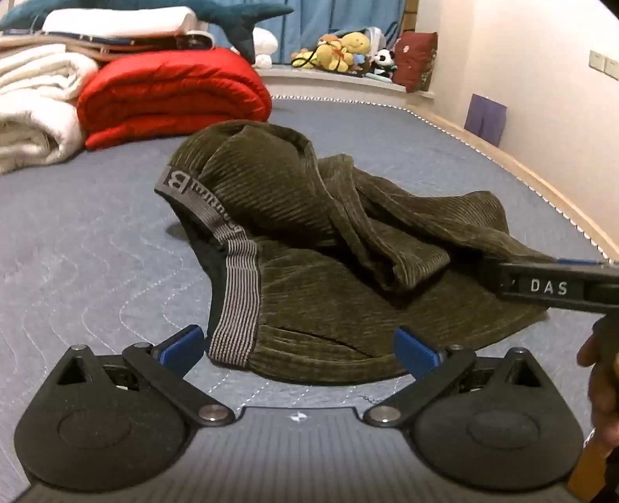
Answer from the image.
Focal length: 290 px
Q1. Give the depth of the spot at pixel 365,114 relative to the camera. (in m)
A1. 1.180 meters.

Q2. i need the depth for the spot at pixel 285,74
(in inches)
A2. 47.5 inches.

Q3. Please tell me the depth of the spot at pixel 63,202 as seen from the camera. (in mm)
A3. 436 millimeters.

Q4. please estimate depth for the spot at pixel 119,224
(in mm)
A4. 401 millimeters.

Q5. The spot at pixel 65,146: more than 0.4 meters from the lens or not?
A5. Yes.

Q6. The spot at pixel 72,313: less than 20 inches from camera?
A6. Yes.

